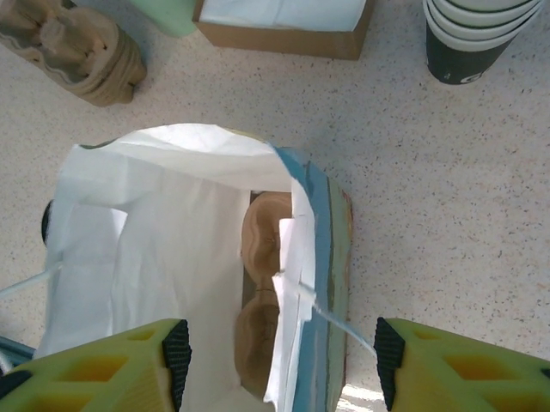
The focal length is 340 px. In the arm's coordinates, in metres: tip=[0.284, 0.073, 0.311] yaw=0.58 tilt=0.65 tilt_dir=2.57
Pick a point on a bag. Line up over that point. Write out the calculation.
Bag: pixel (172, 249)
Where the gripper would land: (318, 305)
Gap right in the image ~ -0.134 m
Gap up in the image ~ 0.027 m
Image right, in the arm's axes = (cos(yaw), sin(yaw)) = (cos(0.58), sin(0.58)) = (0.836, 0.548)
Image up, in the arm's axes = (-sin(yaw), cos(yaw)) = (-0.548, 0.836)
Move = gap right * image right + gap up * image up = -0.134 * (0.836, 0.548) + 0.027 * (-0.548, 0.836) = (-0.127, -0.051) m
Target = tip + move = (0.284, 0.073) + (-0.127, -0.051) = (0.157, 0.022) m
Distance to move = sqrt((-0.127)**2 + (-0.051)**2) = 0.137 m
Already lined up (within 0.02 m)? 0.137 >= 0.02, so no
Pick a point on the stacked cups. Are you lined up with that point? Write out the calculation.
Stacked cups: pixel (467, 75)
Where the gripper would land: (318, 305)
Gap right in the image ~ 0.116 m
Gap up in the image ~ 0.197 m
Image right, in the arm's axes = (cos(yaw), sin(yaw)) = (cos(0.58), sin(0.58)) = (0.836, 0.548)
Image up, in the arm's axes = (-sin(yaw), cos(yaw)) = (-0.548, 0.836)
Move = gap right * image right + gap up * image up = 0.116 * (0.836, 0.548) + 0.197 * (-0.548, 0.836) = (-0.011, 0.228) m
Target = tip + move = (0.284, 0.073) + (-0.011, 0.228) = (0.273, 0.301) m
Distance to move = sqrt((-0.011)**2 + 0.228**2) = 0.228 m
Lined up (within 0.02 m)? 0.228 >= 0.02, so no
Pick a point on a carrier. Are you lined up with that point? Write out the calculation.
Carrier: pixel (262, 236)
Where the gripper would land: (318, 305)
Gap right in the image ~ -0.098 m
Gap up in the image ~ 0.042 m
Image right, in the arm's axes = (cos(yaw), sin(yaw)) = (cos(0.58), sin(0.58)) = (0.836, 0.548)
Image up, in the arm's axes = (-sin(yaw), cos(yaw)) = (-0.548, 0.836)
Move = gap right * image right + gap up * image up = -0.098 * (0.836, 0.548) + 0.042 * (-0.548, 0.836) = (-0.105, -0.019) m
Target = tip + move = (0.284, 0.073) + (-0.105, -0.019) = (0.179, 0.054) m
Distance to move = sqrt((-0.105)**2 + (-0.019)**2) = 0.107 m
Lined up (within 0.02 m)? 0.107 >= 0.02, so no
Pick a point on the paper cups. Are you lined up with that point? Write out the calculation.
Paper cups: pixel (481, 34)
Where the gripper would land: (318, 305)
Gap right in the image ~ 0.108 m
Gap up in the image ~ 0.189 m
Image right, in the arm's axes = (cos(yaw), sin(yaw)) = (cos(0.58), sin(0.58)) = (0.836, 0.548)
Image up, in the arm's axes = (-sin(yaw), cos(yaw)) = (-0.548, 0.836)
Move = gap right * image right + gap up * image up = 0.108 * (0.836, 0.548) + 0.189 * (-0.548, 0.836) = (-0.013, 0.217) m
Target = tip + move = (0.284, 0.073) + (-0.013, 0.217) = (0.271, 0.290) m
Distance to move = sqrt((-0.013)**2 + 0.217**2) = 0.217 m
Lined up (within 0.02 m)? 0.217 >= 0.02, so no
